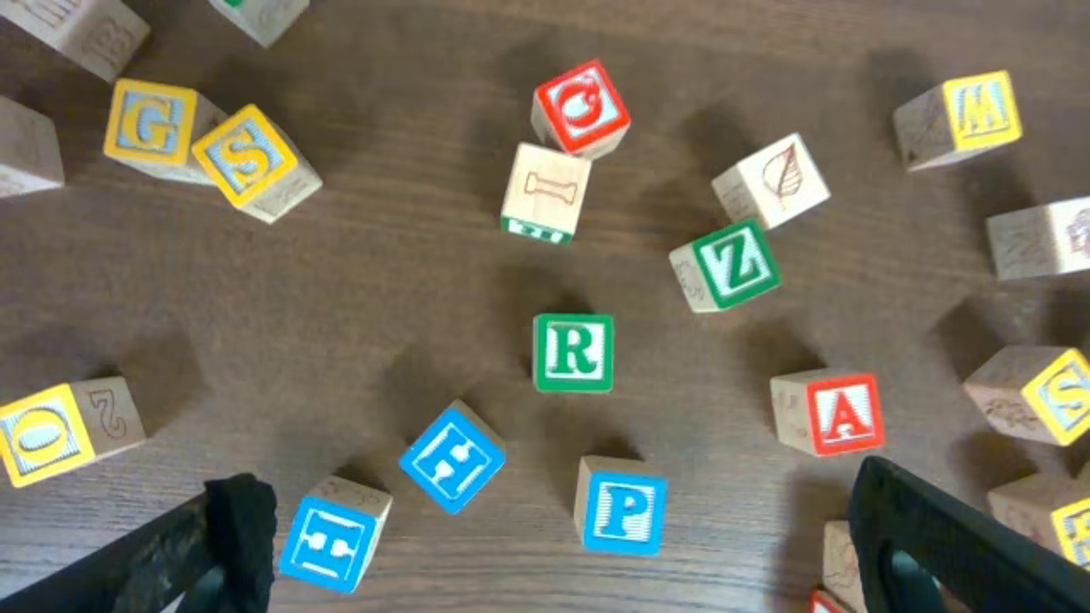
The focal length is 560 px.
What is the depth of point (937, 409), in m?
0.26
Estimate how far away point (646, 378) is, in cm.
25.0
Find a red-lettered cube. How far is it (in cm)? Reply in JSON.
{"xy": [826, 406], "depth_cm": 22.3}
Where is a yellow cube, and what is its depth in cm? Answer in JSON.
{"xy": [164, 116], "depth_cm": 21.1}
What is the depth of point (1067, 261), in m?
0.23
